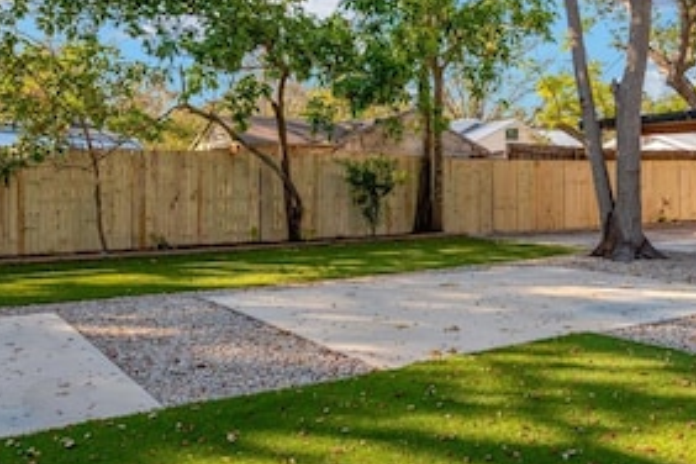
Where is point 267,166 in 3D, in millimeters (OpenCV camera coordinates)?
(-1353, -1179, 14318)

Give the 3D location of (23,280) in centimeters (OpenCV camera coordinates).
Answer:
(-380, 54, 1015)

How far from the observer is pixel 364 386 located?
474 cm

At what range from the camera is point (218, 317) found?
23.6 ft

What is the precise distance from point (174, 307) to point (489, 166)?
33.0 ft

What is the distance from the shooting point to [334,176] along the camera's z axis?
49.2ft

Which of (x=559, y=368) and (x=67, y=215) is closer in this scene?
(x=559, y=368)

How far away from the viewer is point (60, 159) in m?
12.7

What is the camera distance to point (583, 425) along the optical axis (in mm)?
3851

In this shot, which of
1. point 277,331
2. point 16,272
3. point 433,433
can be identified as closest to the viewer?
point 433,433

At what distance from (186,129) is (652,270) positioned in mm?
10413

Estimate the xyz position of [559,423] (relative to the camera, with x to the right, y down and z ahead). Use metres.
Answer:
(1.06, 0.95, 3.91)

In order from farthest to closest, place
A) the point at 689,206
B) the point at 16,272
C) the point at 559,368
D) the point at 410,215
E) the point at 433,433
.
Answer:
the point at 689,206
the point at 410,215
the point at 16,272
the point at 559,368
the point at 433,433

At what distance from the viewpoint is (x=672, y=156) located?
19.1m

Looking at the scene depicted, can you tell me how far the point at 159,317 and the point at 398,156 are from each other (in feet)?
30.1

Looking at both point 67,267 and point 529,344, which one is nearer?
point 529,344

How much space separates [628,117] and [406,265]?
397 centimetres

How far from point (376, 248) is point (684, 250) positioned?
506 cm

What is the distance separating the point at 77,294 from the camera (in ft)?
28.6

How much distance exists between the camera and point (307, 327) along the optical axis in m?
6.63

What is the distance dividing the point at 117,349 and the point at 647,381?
12.0ft

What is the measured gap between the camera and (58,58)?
12.1m
